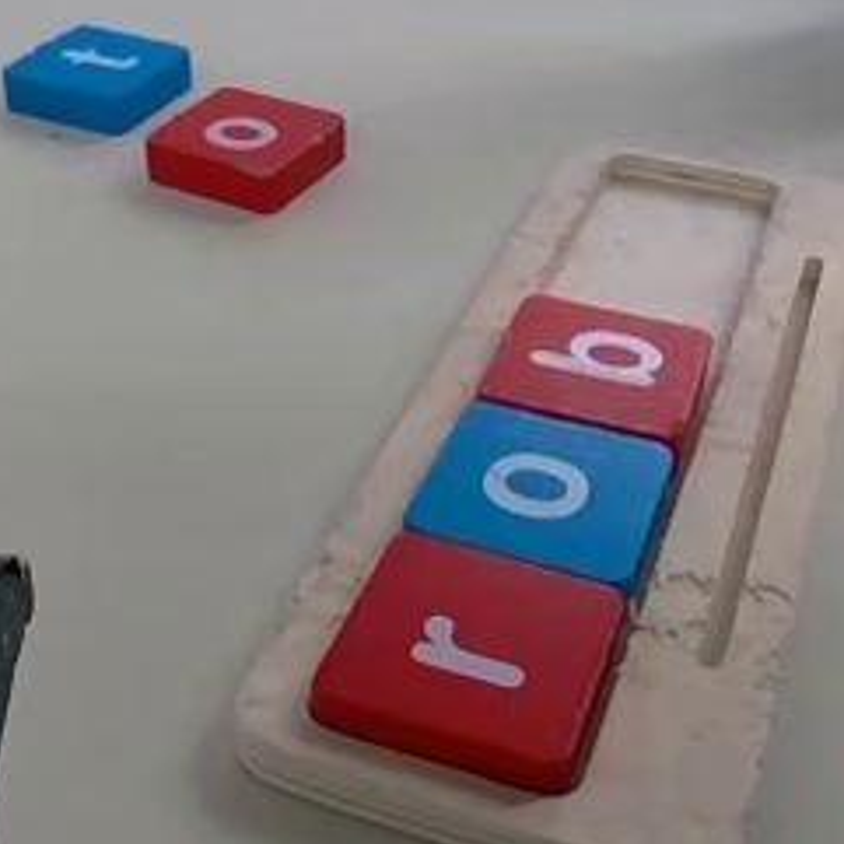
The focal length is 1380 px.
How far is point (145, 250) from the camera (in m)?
0.268
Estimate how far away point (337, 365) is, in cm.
24.2
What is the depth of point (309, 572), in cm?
18.5
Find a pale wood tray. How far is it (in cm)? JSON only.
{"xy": [747, 257], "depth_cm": 26.1}
